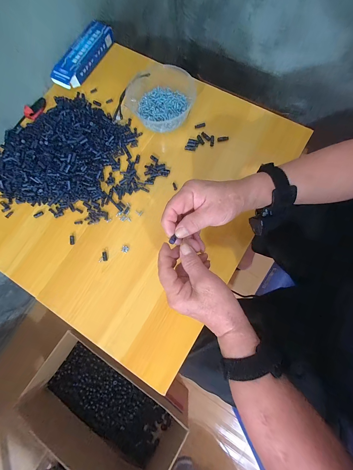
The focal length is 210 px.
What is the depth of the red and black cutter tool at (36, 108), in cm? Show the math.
Edges: (23, 115), (46, 103)
Real size across the view ~ 5.8 cm
Size in the image = sqrt((46 - 23)**2 + (115 - 103)**2) = 26 px
Distance from the camera = focal length * real size / size in the image = 210 * 5.8 / 26 = 46.8 cm
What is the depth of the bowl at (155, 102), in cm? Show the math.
Edges: (187, 72), (139, 120)
Real size across the view ~ 14.6 cm
Size in the image = sqrt((187 - 139)**2 + (120 - 72)**2) = 68 px
Distance from the camera = focal length * real size / size in the image = 210 * 14.6 / 68 = 45.1 cm
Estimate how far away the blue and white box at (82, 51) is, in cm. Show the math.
Edges: (109, 26), (59, 85)
Real size across the view ~ 18.1 cm
Size in the image = sqrt((109 - 59)**2 + (85 - 26)**2) = 77 px
Distance from the camera = focal length * real size / size in the image = 210 * 18.1 / 77 = 49.4 cm
